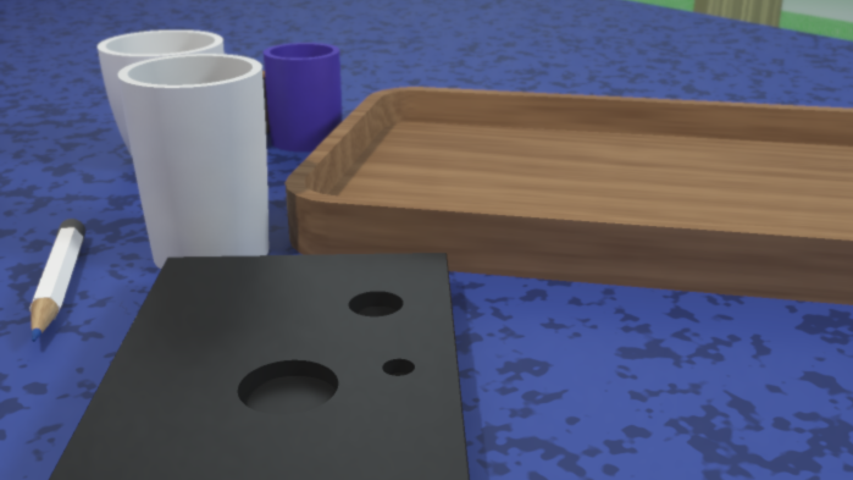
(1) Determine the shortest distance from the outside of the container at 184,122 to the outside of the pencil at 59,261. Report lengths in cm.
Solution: 2.8
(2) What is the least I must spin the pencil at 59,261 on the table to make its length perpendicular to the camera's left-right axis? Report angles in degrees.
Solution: 11
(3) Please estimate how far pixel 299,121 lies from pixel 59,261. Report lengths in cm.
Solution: 17.2
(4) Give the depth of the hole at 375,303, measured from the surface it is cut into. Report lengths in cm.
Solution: 0.6
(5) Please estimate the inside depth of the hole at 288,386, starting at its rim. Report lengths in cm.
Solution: 0.6
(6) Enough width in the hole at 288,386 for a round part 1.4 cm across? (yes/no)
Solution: Yes
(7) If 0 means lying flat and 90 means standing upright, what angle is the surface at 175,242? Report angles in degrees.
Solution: 87
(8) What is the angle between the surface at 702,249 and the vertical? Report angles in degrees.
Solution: 0
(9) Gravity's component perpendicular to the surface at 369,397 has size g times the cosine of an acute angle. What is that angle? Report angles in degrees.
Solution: 0
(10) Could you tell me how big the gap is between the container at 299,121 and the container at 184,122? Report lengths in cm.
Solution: 10.3
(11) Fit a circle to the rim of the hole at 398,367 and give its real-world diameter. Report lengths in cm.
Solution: 1.0
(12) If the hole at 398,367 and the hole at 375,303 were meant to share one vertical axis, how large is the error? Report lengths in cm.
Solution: 4.1
